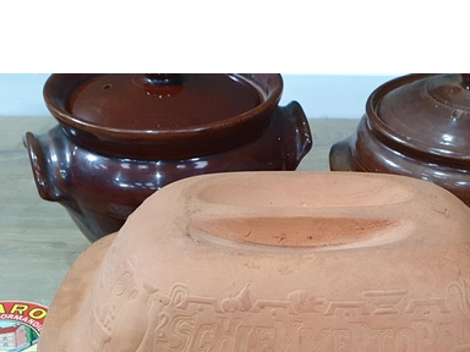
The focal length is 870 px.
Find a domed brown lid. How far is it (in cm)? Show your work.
Location: (162, 110)
Edge pixels: (52, 110), (274, 108)
Size in pixels = √((274 − 52)² + (110 − 108)²) = 222 px
Actual size ≈ 18.5 cm
Depth = focal length × actual size ÷ size in pixels = 870 × 18.5 ÷ 222 = 72.5 cm
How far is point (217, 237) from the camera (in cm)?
58.8
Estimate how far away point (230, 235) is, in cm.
59.3
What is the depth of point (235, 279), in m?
0.559
